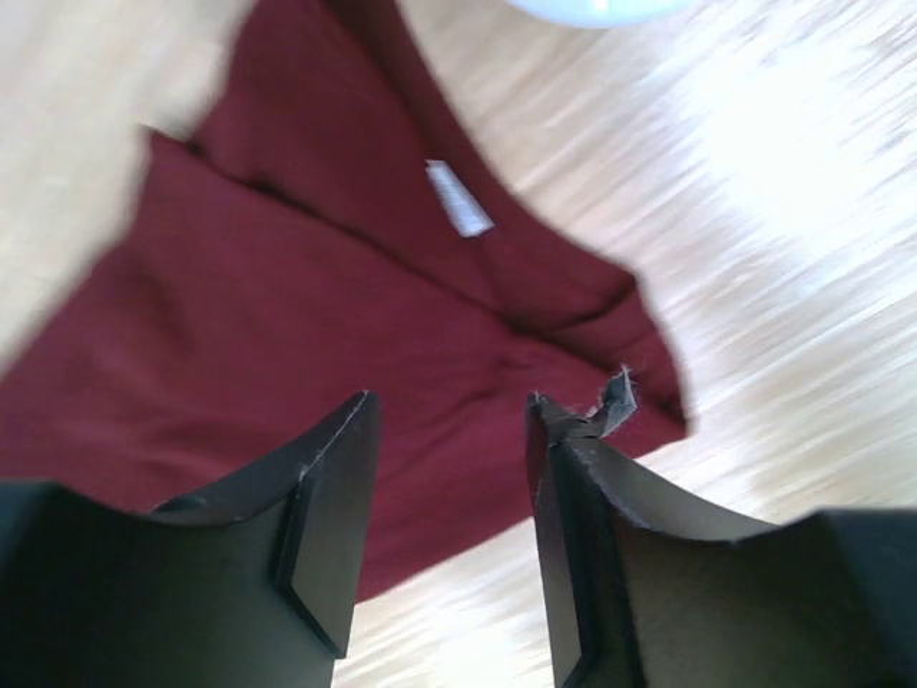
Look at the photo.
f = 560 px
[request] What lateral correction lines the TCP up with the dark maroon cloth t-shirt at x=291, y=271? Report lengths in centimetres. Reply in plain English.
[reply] Measured left/right from the fingertips, the dark maroon cloth t-shirt at x=291, y=271 sits 7.2 centimetres left.
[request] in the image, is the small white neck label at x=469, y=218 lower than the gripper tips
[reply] Nope.
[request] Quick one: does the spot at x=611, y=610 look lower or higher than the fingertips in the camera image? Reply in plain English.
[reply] The spot at x=611, y=610 is lower in the camera image.
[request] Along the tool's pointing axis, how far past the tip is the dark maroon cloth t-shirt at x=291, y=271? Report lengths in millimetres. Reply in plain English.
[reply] The fingertips would come level with the dark maroon cloth t-shirt at x=291, y=271 after a forward move of 101 millimetres.
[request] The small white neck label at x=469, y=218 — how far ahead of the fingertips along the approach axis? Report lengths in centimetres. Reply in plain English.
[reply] Looking down the gripper's axis, the fingertips are behind the small white neck label at x=469, y=218 by 10.8 centimetres.
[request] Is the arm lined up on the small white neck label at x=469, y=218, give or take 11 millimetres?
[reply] nope
